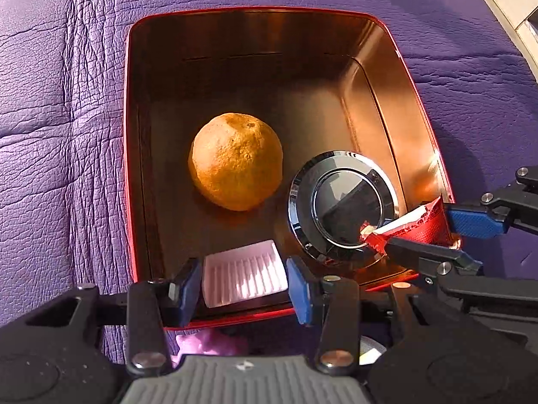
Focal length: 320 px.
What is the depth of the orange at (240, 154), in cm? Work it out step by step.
Physical size ≈ 5.3 cm
Opposite edges: (215, 204), (258, 119)
Size in the image = √((258 − 215)² + (204 − 119)²) = 95 px
Depth = focal length × physical size / size in the image = 320 × 5.3 / 95 = 17.9 cm
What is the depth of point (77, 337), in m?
0.063
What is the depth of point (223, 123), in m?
0.174
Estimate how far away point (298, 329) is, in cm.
20.0
